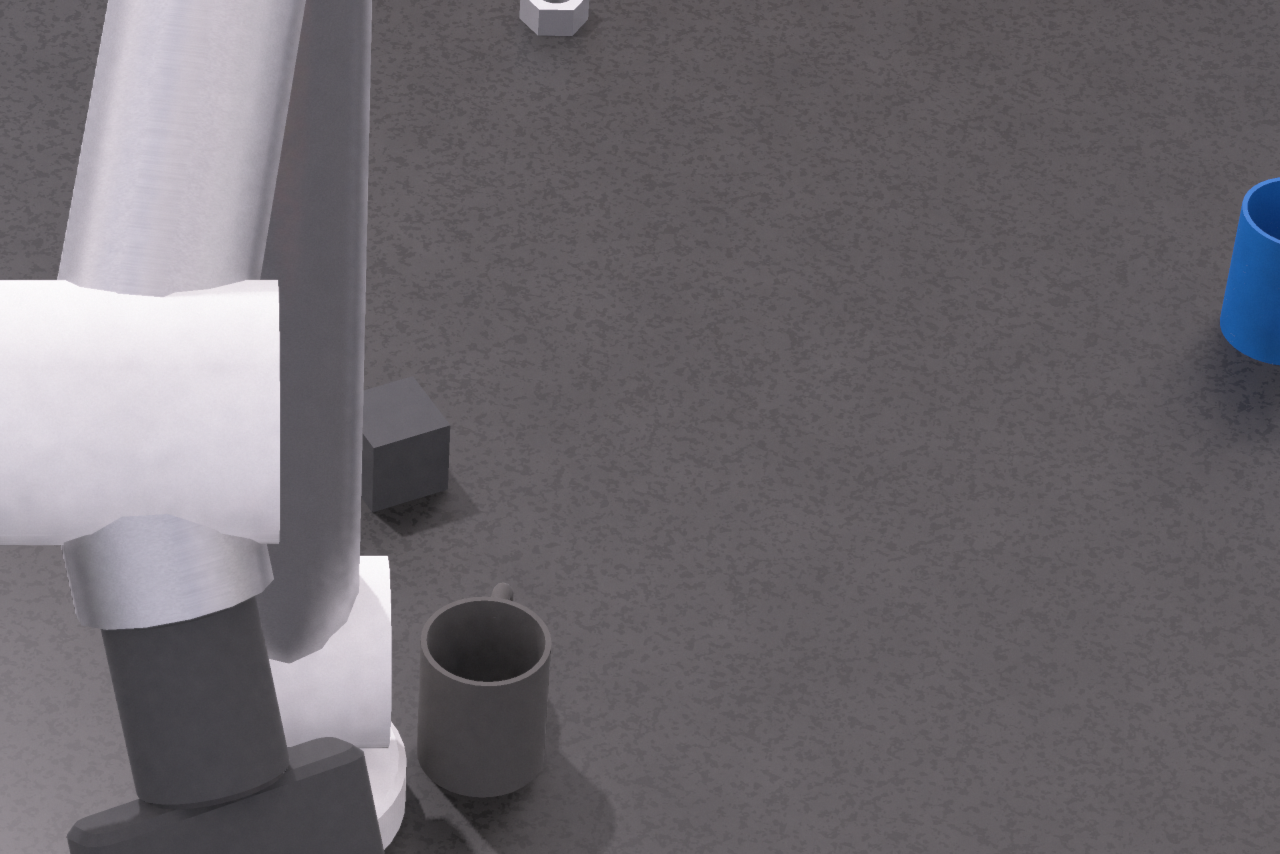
Quick one: the mug at (483, 695) nearer the lens than pixel (84, 105)?
=> Yes
Quick one: pixel (415, 481) nearer the lens than pixel (194, 784)?
=> No
Quick one: pixel (393, 741) nearer the lens than pixel (138, 544)?
=> No
What distance separates the cube at (402, 445) from the camera?
=> About 2.22 metres
Where along the depth axis is pixel (1260, 279), counting from the camera?
=> About 2.36 metres
Find the distance between pixel (1072, 187) and the camera.
=> About 2.52 metres
